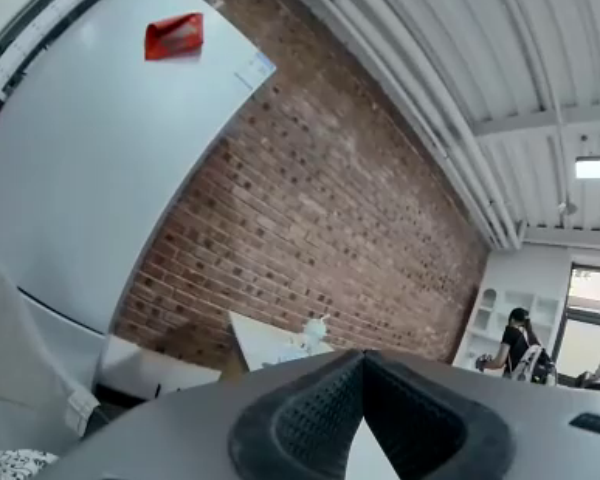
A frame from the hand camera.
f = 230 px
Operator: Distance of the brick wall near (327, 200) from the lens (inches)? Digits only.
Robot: 57.0
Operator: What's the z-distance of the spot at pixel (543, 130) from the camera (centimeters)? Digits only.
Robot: 104.2
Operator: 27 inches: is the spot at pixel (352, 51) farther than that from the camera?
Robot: Yep
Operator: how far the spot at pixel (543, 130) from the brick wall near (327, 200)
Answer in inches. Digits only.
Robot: 68.3
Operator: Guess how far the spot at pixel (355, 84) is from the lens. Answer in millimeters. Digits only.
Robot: 1441
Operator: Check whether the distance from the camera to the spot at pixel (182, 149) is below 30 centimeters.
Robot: Nope
